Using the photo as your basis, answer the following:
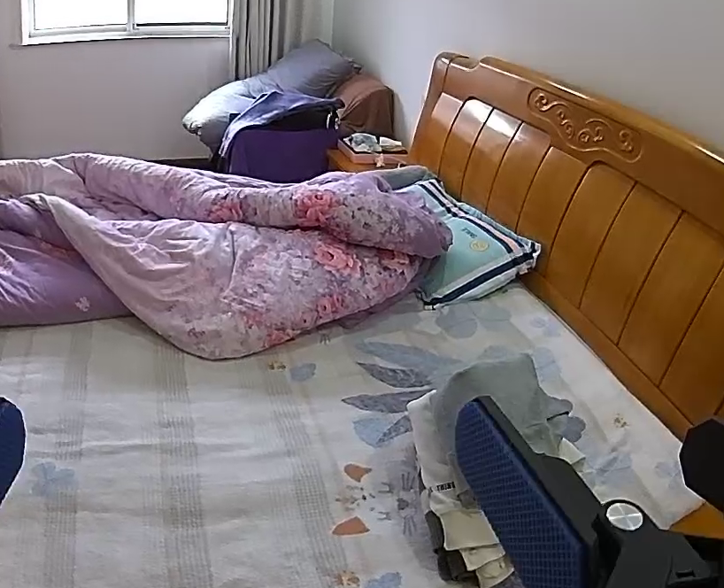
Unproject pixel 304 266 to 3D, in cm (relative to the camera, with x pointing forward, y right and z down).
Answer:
(126.3, -13.3, -6.3)

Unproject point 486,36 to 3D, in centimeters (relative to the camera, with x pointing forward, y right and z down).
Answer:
(182.0, 50.0, -92.5)

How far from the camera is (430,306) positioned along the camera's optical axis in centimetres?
143.1

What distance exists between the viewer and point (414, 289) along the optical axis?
1477 millimetres

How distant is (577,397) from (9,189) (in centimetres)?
169.8

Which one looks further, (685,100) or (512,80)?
(512,80)

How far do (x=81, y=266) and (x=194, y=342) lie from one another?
0.40 meters

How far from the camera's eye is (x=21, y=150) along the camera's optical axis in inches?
110.80

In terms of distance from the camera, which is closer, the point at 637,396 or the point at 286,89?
the point at 637,396

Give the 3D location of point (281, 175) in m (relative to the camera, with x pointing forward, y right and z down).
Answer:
(2.447, -0.363, -0.546)

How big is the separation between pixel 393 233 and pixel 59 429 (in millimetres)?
868

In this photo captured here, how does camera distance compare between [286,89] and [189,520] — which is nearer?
[189,520]

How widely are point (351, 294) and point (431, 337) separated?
230 millimetres

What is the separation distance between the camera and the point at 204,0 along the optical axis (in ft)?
9.62

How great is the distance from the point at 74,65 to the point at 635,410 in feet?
10.79

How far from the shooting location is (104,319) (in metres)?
1.21

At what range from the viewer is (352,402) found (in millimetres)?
1102

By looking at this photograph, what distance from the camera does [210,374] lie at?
110.9cm

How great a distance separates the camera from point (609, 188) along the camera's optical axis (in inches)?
50.27

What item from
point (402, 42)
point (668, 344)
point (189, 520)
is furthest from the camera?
point (402, 42)

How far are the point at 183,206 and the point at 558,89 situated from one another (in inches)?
44.97

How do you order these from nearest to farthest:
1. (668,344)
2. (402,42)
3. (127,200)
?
(668,344), (127,200), (402,42)

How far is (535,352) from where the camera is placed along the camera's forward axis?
129.9 cm
